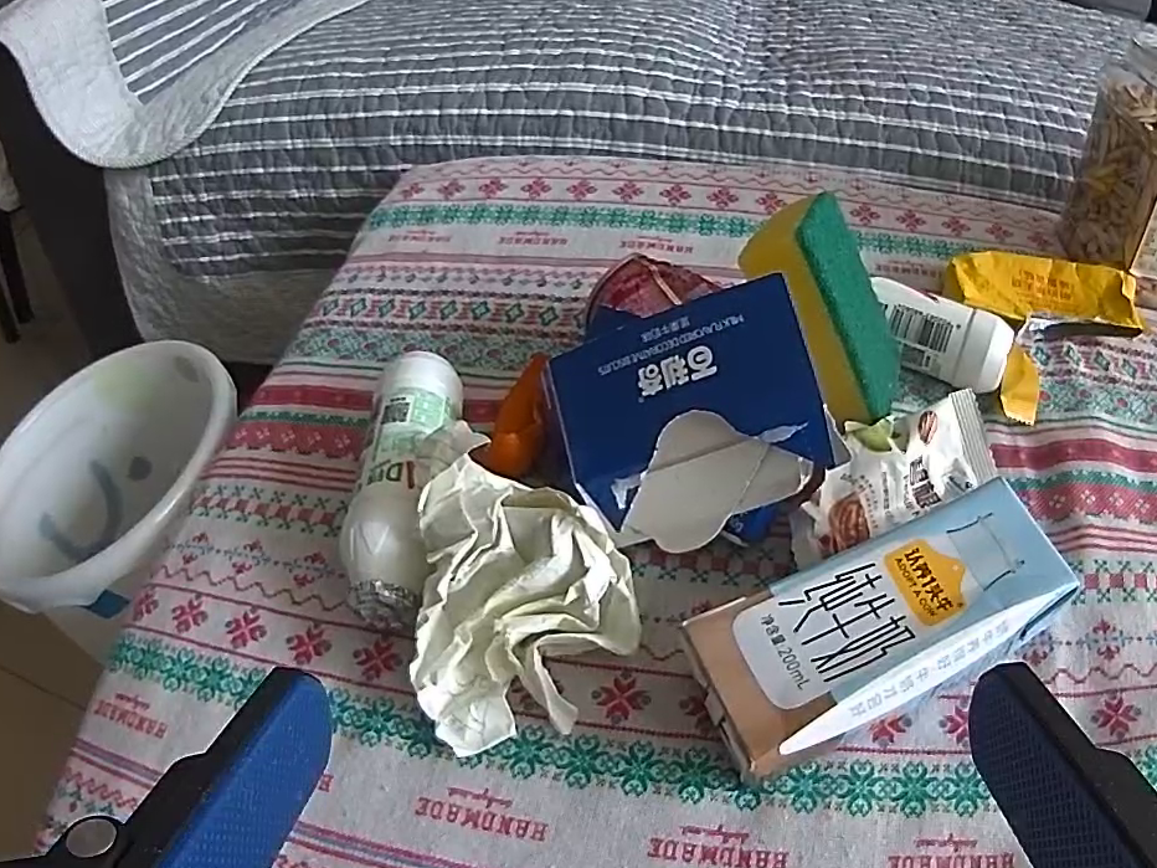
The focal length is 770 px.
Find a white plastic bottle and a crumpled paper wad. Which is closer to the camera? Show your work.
White plastic bottle: pixel (396, 476), depth ≈ 25.6 cm
Crumpled paper wad: pixel (514, 600), depth ≈ 22.8 cm
Comparison: 22.8 < 25.6
Closer to the camera: crumpled paper wad
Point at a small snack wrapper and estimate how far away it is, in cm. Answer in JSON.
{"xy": [911, 463], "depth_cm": 28.1}
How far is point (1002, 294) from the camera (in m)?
0.364
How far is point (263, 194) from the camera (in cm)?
53.6
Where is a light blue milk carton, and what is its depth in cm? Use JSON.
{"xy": [880, 625], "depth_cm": 21.1}
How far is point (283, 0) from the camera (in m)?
0.724
